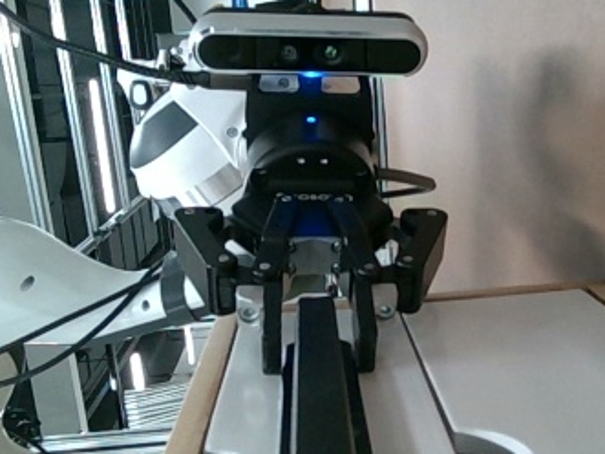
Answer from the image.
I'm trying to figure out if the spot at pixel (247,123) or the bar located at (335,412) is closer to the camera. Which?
I'd say the bar located at (335,412).

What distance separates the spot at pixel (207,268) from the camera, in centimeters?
It's roughly 29.8 centimeters from the lens.

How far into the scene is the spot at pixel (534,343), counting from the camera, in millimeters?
274 millimeters from the camera.

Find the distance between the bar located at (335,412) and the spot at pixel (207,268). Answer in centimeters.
13.8 centimeters or so.

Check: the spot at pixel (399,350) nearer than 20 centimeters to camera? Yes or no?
no

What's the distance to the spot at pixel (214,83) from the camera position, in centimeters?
Approximately 33.1 centimeters.

